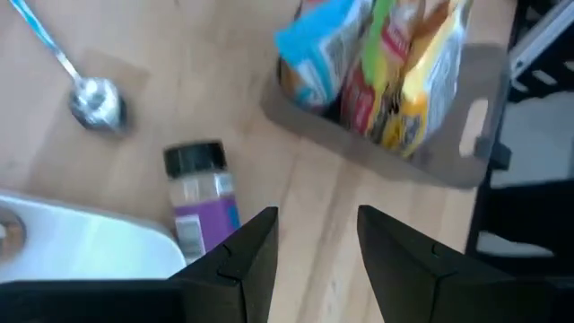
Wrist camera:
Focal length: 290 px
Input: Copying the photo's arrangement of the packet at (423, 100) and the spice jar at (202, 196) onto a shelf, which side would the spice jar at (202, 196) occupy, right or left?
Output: Left.
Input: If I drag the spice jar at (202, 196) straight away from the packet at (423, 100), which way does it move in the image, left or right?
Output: Left.
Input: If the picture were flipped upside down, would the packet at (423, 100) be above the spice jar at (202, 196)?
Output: No.
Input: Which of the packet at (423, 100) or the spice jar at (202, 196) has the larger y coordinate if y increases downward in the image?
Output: The spice jar.
